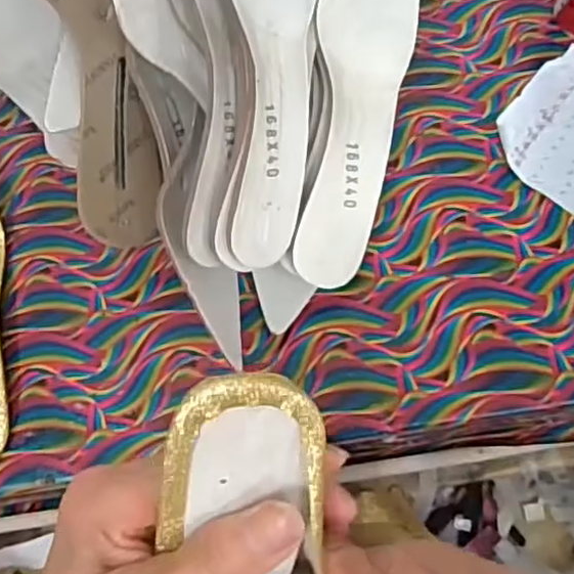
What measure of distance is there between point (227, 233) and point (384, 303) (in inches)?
5.42

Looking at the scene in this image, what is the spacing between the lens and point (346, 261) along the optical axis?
0.438m

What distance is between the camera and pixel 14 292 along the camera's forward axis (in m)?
0.474

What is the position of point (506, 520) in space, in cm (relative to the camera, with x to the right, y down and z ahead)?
(33.4, 34.9, 105.2)

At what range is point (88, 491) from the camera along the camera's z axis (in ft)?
0.768

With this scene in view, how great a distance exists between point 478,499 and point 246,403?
0.947m

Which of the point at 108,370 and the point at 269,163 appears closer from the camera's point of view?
the point at 269,163

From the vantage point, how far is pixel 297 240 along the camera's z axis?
0.420m

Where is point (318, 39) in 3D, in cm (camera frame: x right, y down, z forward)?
(2.0, -16.2, 41.8)

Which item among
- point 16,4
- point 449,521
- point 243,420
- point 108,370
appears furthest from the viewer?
point 449,521

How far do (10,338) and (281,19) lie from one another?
280 mm

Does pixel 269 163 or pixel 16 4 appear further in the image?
pixel 16 4

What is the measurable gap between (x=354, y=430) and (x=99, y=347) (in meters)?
0.179

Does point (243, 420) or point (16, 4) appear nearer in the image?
point (243, 420)

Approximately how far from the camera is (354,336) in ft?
1.485

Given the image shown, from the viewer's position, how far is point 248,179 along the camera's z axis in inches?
14.85

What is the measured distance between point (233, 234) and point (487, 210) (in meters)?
0.207

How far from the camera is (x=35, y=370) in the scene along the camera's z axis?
45.2cm

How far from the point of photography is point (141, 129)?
43.7 centimetres

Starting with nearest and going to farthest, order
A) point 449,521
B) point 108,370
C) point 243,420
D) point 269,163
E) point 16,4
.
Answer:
point 243,420
point 269,163
point 108,370
point 16,4
point 449,521

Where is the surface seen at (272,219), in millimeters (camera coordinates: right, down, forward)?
(-9, -42, 400)

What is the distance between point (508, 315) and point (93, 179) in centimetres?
28.7

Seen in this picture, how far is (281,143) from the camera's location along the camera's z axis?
1.285 ft
